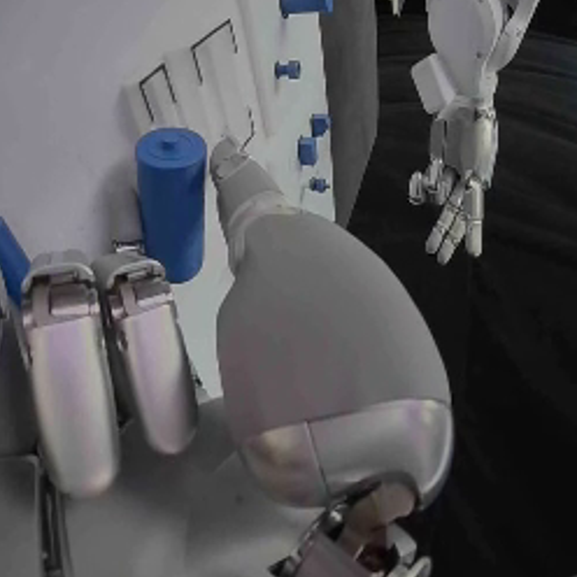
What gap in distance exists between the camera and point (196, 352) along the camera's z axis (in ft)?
0.761

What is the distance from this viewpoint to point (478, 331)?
83.8cm

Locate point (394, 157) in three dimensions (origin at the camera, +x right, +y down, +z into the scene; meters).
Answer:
(0.489, -0.448, 1.332)

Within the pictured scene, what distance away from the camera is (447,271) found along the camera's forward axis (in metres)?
0.959

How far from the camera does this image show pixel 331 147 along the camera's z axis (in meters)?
0.440

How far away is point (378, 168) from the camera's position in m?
1.321

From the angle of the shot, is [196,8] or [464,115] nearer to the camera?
[196,8]

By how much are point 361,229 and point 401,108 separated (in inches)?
30.86

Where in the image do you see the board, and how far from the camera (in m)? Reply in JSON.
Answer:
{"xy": [36, 57], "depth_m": 0.081}

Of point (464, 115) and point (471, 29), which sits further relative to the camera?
point (464, 115)

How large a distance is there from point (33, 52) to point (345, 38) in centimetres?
45.3

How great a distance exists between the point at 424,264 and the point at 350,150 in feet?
1.891

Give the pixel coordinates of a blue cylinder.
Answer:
[171,201]

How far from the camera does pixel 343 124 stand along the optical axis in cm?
47.8

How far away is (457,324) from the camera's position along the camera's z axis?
2.836 ft

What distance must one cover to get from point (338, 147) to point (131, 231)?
39.6cm

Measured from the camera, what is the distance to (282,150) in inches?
11.09

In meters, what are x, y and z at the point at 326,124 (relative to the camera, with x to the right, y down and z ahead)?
(0.046, -0.140, 0.323)

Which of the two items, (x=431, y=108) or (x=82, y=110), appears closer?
(x=82, y=110)
